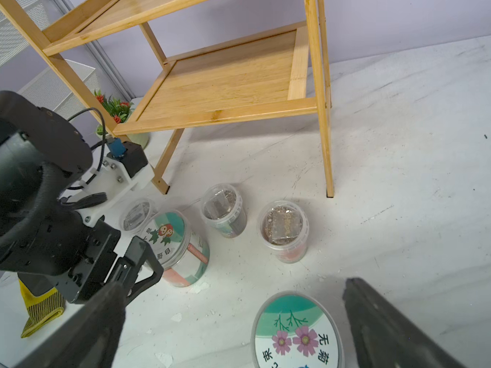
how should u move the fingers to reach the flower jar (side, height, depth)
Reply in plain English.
Head 6.0cm to the right, 15.8cm down and 7.1cm forward.

